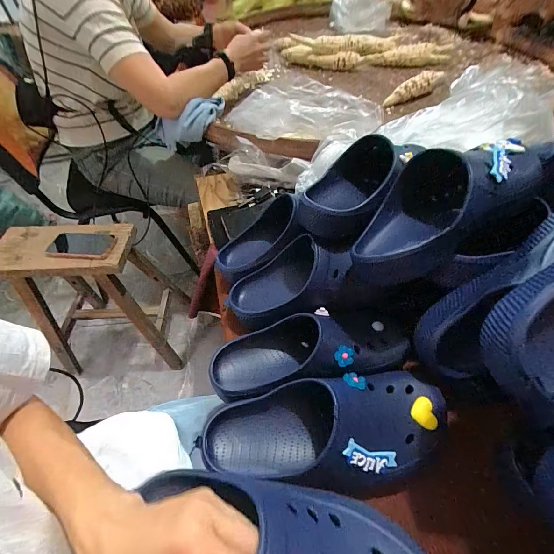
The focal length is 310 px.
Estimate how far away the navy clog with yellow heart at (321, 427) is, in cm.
32.5
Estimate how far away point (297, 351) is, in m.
0.349
